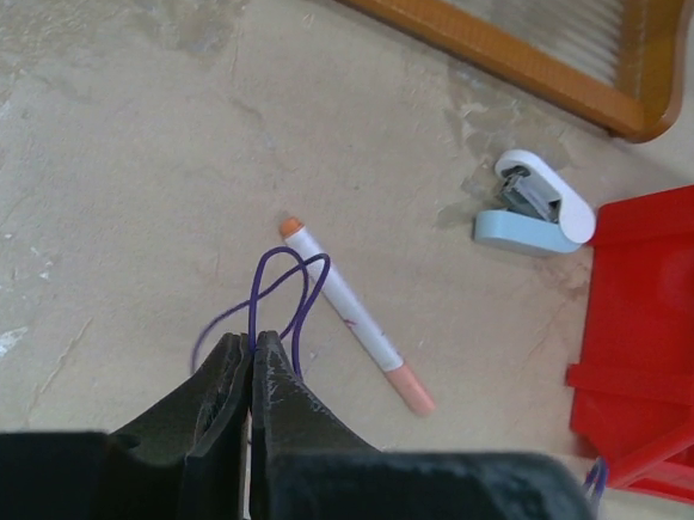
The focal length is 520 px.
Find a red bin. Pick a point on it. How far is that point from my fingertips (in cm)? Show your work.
Where the fingertips would meet: pixel (251, 344), depth ≈ 14.8 cm
Red bin: pixel (683, 270), depth ≈ 26.6 cm
Ahead = object depth - fingertip depth = 26.6 - 14.8 = 11.8 cm
Right of the fingertips ≈ 22.0 cm
Down from the fingertips ≈ -1.8 cm
Total distance = √(ahead² + right² + down²) = √(11.8² + 22.0² + (-1.8)²) = 25.0 cm
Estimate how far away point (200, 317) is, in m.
0.239
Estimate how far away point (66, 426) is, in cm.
21.5
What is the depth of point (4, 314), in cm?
21.1
